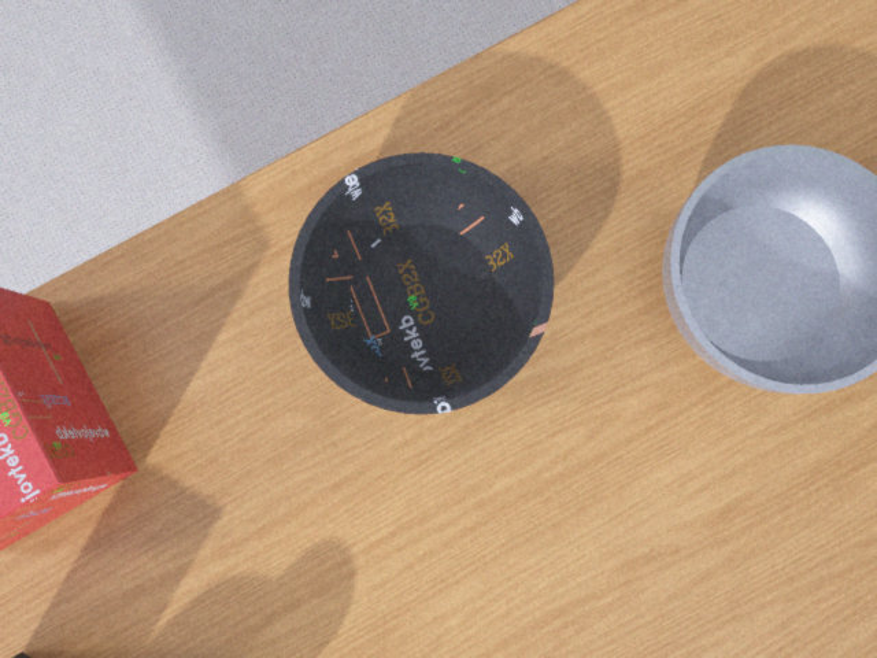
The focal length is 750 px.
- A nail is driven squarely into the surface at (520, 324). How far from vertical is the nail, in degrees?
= 68
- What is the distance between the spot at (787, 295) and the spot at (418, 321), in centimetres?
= 15.3
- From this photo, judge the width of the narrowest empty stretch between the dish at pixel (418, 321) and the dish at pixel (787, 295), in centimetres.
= 4.4
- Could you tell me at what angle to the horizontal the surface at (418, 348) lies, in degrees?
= 0
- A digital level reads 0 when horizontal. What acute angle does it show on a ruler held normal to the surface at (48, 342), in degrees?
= 0
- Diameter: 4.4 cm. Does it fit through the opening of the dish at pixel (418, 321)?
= yep
